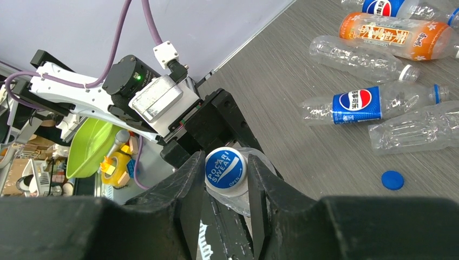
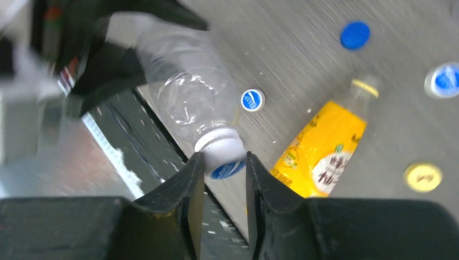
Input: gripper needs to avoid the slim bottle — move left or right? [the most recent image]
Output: Left
